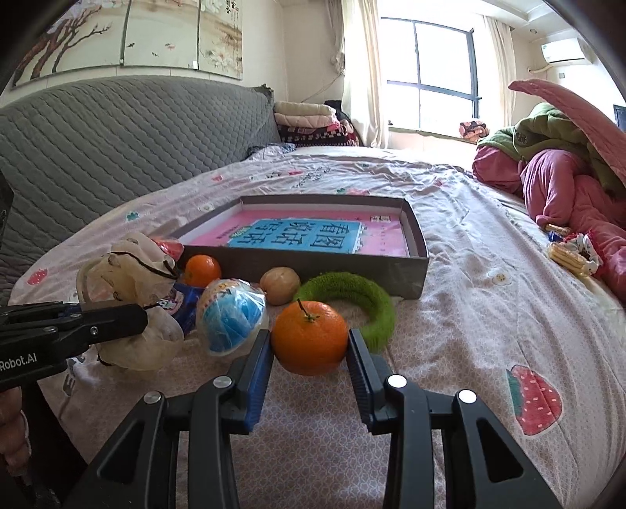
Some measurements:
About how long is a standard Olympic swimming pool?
50 metres
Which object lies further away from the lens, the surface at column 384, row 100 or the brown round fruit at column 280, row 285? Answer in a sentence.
Seen from the camera, of the surface at column 384, row 100 and the brown round fruit at column 280, row 285 the further one is the surface at column 384, row 100.
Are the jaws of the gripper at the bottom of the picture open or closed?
Partly open
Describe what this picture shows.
A black gripper reaches toward an orange fruit on a bed with a patterned sheet, where a green ring, a shallow grey box and other small items also lie, with a bright window behind.
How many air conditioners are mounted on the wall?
One
